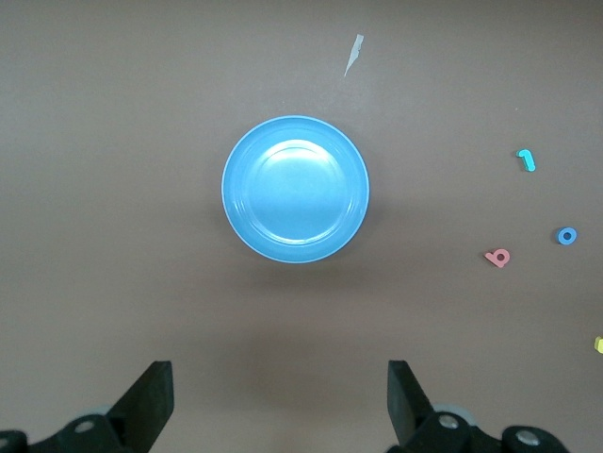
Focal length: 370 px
The distance from the camera to pixel <177, 407> is 23.2 in.
The distance from the camera to pixel <151, 167> is 20.2 in.
Pixel <521, 288> is at a depth of 21.0 in.
Looking at pixel <187, 404> and pixel <421, 177>, the one further back is pixel <187, 404>.
